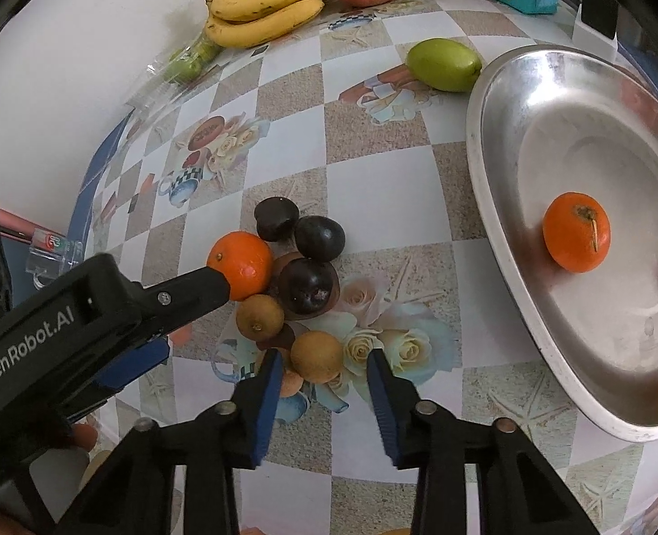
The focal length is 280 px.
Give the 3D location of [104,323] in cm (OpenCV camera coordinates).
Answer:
(-5.9, 1.3, 5.3)

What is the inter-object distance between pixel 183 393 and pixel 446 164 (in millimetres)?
233

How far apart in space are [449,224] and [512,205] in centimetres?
3.5

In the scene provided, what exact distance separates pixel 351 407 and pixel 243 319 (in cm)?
7.1

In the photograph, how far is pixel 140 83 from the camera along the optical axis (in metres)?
0.379

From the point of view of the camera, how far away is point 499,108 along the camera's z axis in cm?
10.8

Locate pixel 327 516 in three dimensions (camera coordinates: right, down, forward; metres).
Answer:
(0.001, 0.142, 0.109)

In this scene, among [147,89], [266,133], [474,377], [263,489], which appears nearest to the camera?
[474,377]

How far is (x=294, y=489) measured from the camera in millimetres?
122

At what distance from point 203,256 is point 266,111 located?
13.4 cm

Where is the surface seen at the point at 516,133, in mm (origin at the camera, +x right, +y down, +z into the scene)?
(106, -78, 115)

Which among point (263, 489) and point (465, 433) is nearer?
point (465, 433)

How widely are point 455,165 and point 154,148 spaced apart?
1.133ft

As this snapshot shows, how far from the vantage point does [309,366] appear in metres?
0.116

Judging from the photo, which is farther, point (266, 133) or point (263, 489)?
point (266, 133)

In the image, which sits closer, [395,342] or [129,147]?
[395,342]

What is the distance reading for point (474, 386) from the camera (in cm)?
10.5

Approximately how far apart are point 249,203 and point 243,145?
2.39 inches

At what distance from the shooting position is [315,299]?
0.428ft

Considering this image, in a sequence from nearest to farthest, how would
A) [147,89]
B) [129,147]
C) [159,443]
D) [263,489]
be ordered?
[159,443] → [263,489] → [147,89] → [129,147]

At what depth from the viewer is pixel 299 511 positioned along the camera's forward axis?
116 mm

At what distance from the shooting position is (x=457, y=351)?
0.113 m

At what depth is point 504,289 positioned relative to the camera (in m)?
0.111
